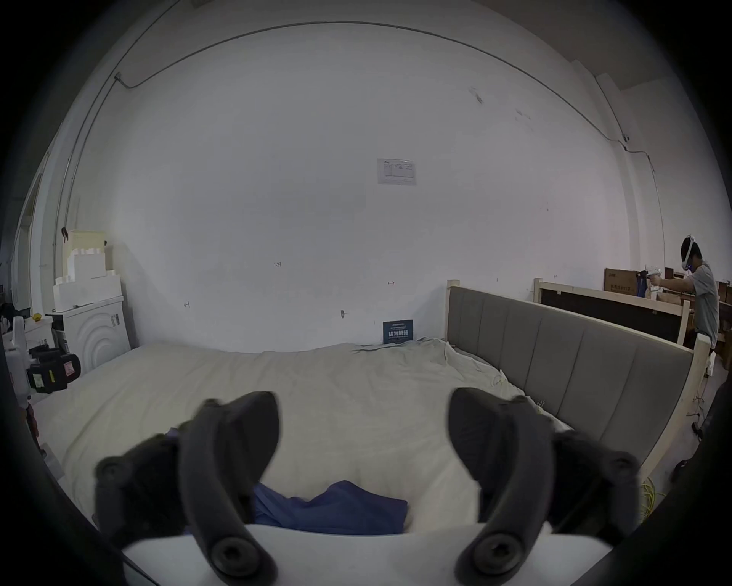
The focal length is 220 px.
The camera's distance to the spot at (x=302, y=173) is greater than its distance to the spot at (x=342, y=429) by 526 millimeters.
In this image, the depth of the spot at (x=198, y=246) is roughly 1009 millimeters.
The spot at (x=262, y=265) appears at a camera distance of 1086 millimeters.
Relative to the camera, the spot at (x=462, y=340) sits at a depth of 976 millimeters.
